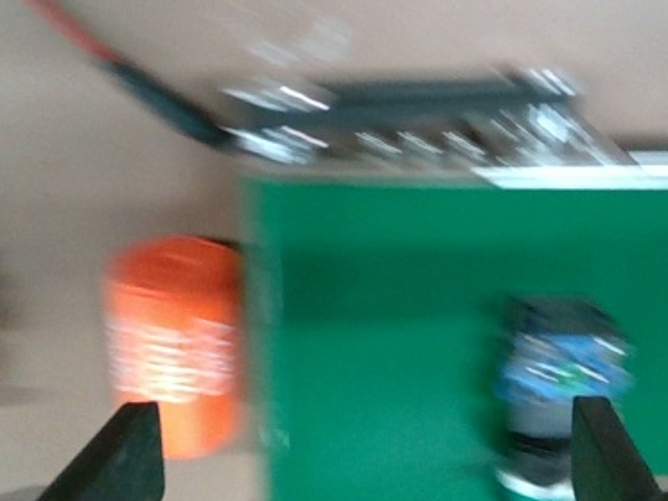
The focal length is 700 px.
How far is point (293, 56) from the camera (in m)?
0.280
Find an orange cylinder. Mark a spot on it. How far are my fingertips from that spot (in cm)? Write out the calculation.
Where the fingertips would meet: pixel (371, 414), depth ≈ 16.4 cm
Orange cylinder: pixel (171, 286), depth ≈ 26.7 cm
Forward = object depth − fingertip depth = 26.7 − 16.4 = 10.3 cm
Right of the fingertips ≈ -8.3 cm
Down from the fingertips ≈ -1.0 cm
Straight-line distance = √(forward² + right² + down²) = √(10.3² + (-8.3)² + (-1.0)²) = 13.3 cm
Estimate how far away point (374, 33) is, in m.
0.281
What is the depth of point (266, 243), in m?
0.235
